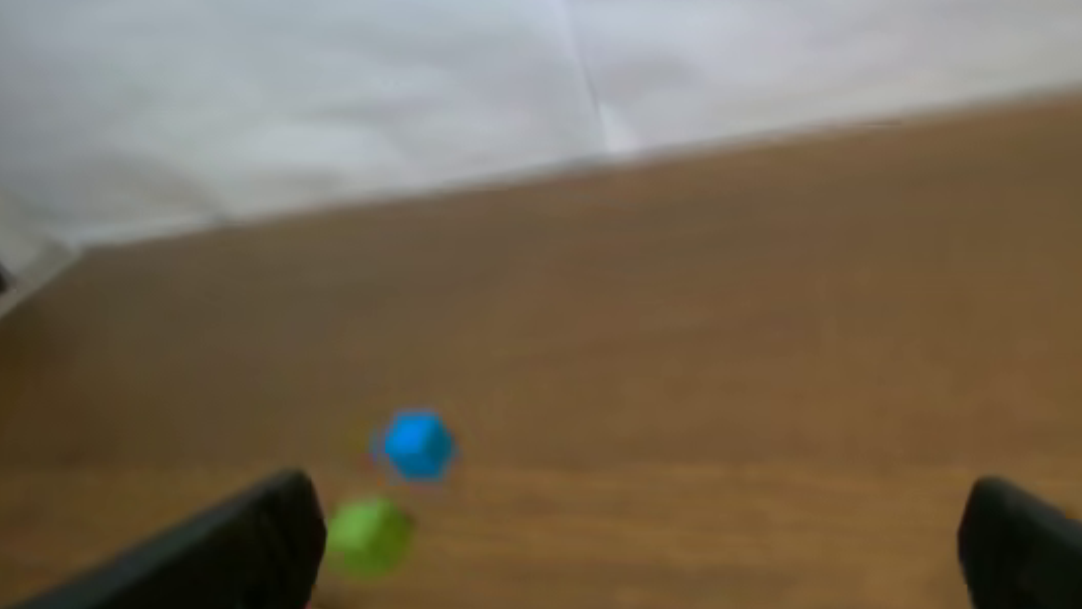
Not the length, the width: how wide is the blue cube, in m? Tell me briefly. Around 0.039 metres, I'd say.
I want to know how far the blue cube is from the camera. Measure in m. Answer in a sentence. The camera is 0.372 metres from the blue cube.
